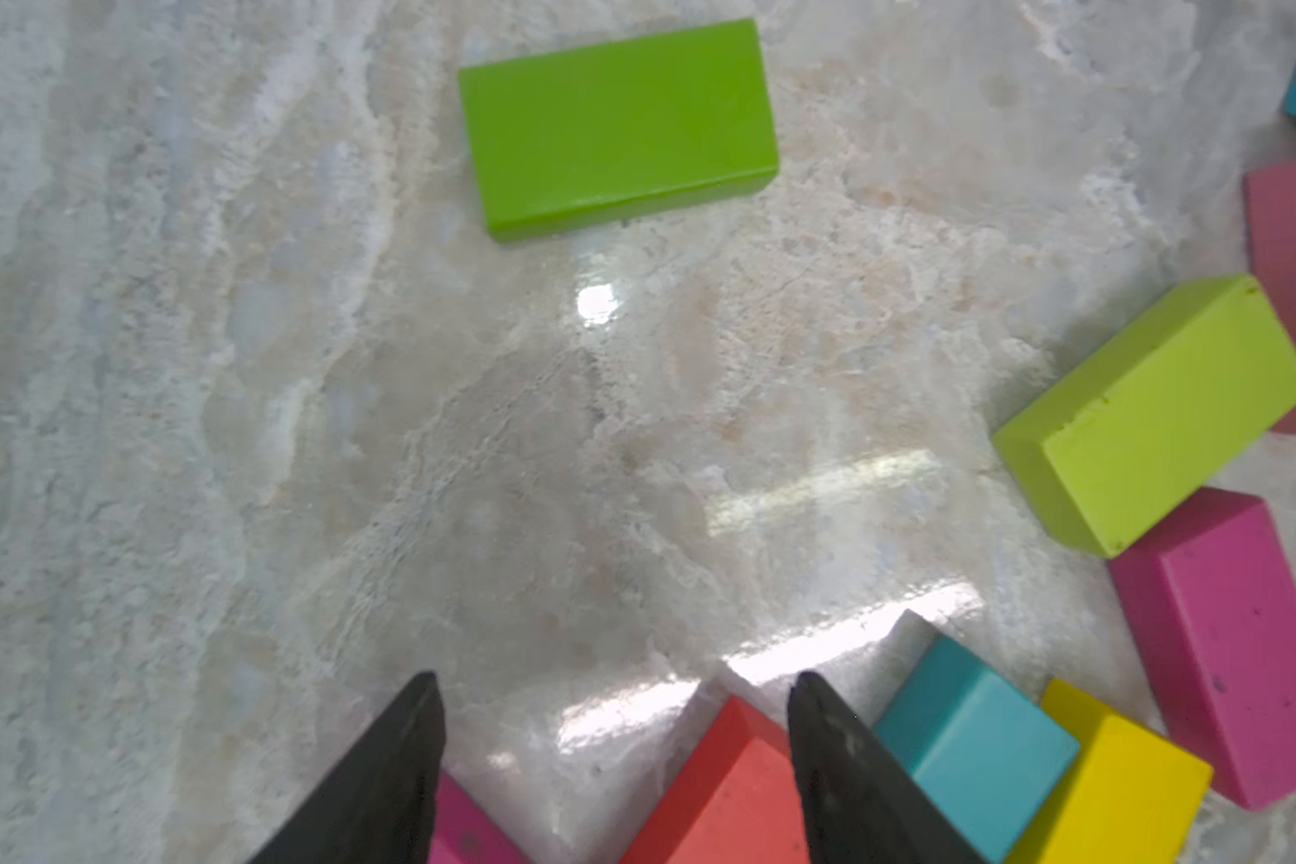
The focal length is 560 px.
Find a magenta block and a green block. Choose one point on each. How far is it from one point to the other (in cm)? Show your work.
Magenta block: pixel (468, 827), depth ~ 11.8 cm
Green block: pixel (616, 126), depth ~ 10.8 cm
Difference across the image ~ 13.9 cm
Depth difference = 11.8 - 10.8 = 1.0 cm
Total distance = sqrt(difference across the image**2 + depth difference**2) = sqrt(13.9**2 + 1.0**2) = 13.9 cm
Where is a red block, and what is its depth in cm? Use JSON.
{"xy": [723, 793], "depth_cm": 11.5}
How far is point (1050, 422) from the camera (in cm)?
12.2
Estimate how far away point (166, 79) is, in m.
0.116
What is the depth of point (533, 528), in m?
0.124
